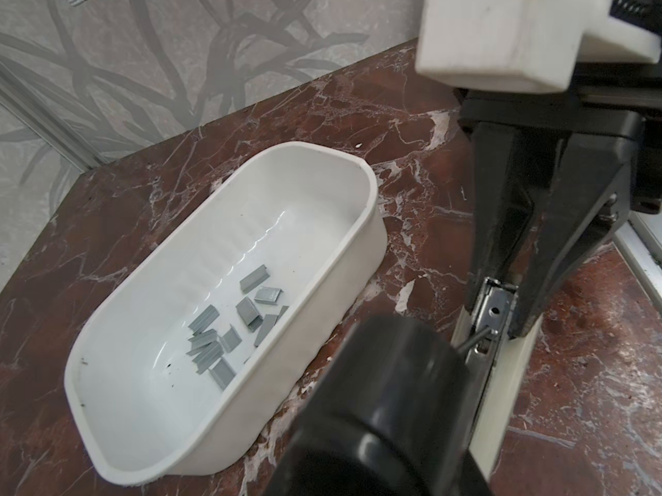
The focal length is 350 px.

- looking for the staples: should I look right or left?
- left
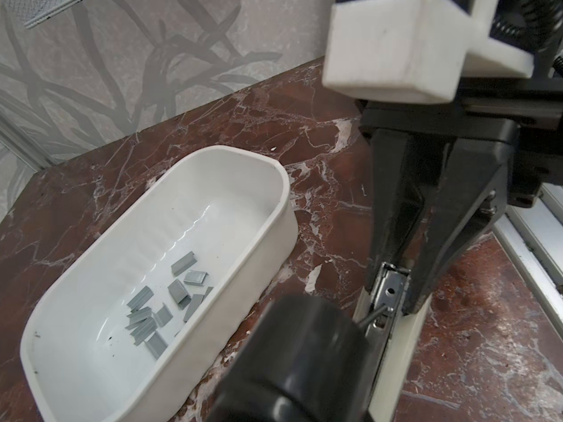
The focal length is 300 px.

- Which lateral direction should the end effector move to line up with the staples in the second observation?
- left
